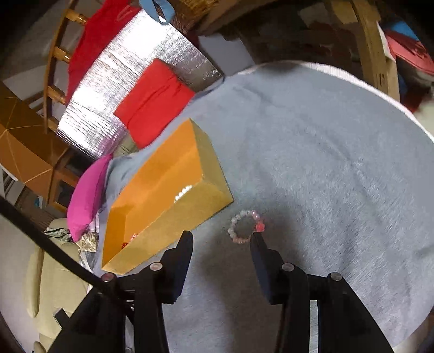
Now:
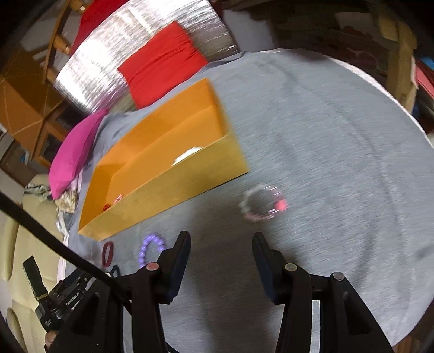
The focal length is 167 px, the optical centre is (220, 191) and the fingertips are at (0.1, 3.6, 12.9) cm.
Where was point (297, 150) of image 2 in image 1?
[273, 173]
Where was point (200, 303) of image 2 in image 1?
[206, 316]
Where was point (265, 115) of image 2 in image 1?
[244, 143]
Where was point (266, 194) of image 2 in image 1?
[248, 219]
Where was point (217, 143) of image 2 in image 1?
[201, 182]
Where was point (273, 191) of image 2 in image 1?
[254, 215]
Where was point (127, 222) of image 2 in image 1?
[144, 255]
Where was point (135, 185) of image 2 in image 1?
[147, 222]
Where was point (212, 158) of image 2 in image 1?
[202, 194]
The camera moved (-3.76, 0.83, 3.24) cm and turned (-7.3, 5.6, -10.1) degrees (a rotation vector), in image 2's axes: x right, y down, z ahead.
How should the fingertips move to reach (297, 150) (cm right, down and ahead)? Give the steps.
Same point in image 1: (273, 173)
Lens distortion: too large to triangulate
Depth ~ 17.9 cm
Right of the camera ~ 9.2 cm
Down from the camera ~ -4.8 cm
From the fingertips = (right, down, depth) - fingertips = (9.2, -4.8, 17.9) - (0.1, 3.6, 12.9) = (9.1, -8.4, 5.0) cm
Between the fingers? no
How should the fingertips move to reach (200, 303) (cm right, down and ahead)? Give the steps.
Same point in image 1: (206, 316)
Lens distortion: too large to triangulate
Depth ~ 14.6 cm
Right of the camera ~ -2.0 cm
Down from the camera ~ 11.8 cm
From the fingertips = (right, down, depth) - fingertips = (-2.0, 11.8, 14.6) - (0.1, 3.6, 12.9) = (-2.1, 8.2, 1.7) cm
Between the fingers? no
